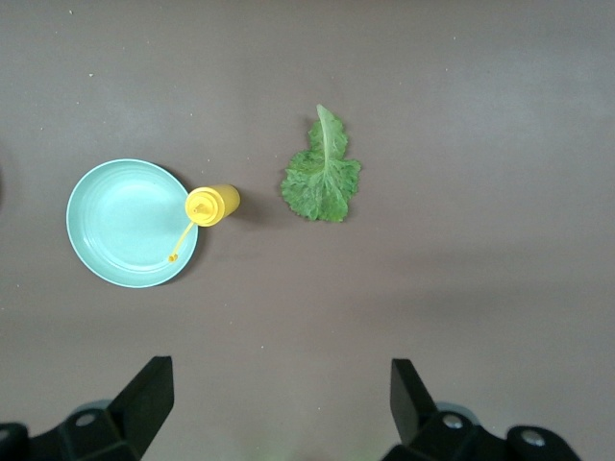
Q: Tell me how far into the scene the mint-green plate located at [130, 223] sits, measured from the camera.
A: 22.9 inches
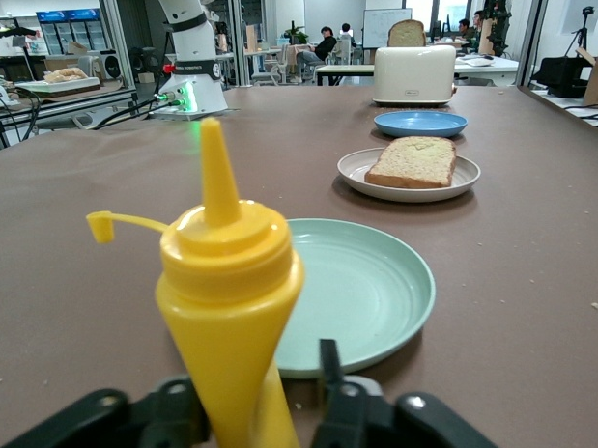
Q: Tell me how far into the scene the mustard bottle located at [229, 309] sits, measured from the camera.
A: 3.8 inches
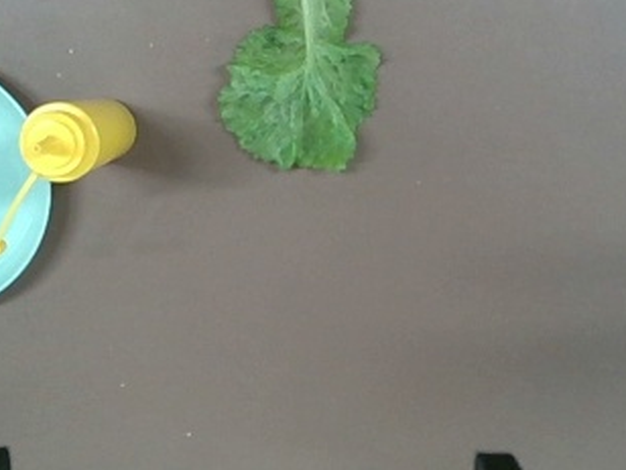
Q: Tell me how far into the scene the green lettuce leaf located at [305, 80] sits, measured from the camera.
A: 22.9 inches
